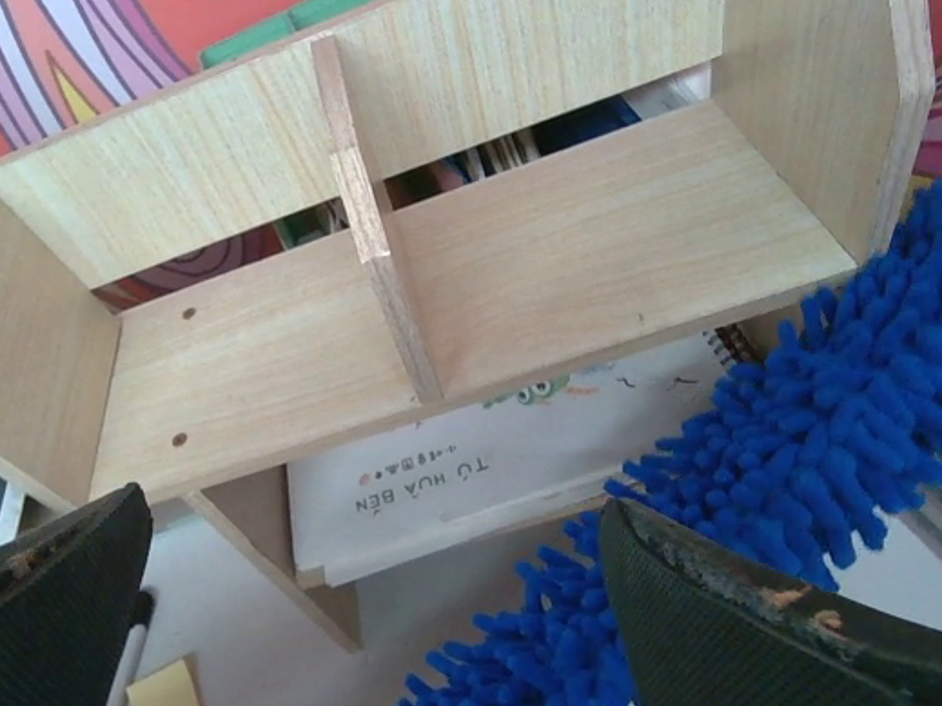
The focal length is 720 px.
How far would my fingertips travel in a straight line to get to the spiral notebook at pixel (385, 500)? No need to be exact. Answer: 291 millimeters
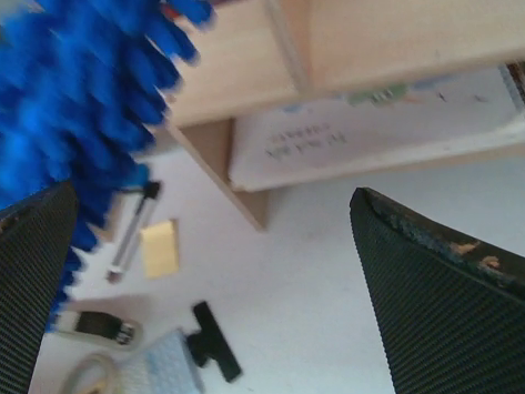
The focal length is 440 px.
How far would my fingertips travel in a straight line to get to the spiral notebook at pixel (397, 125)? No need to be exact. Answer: 325 millimeters
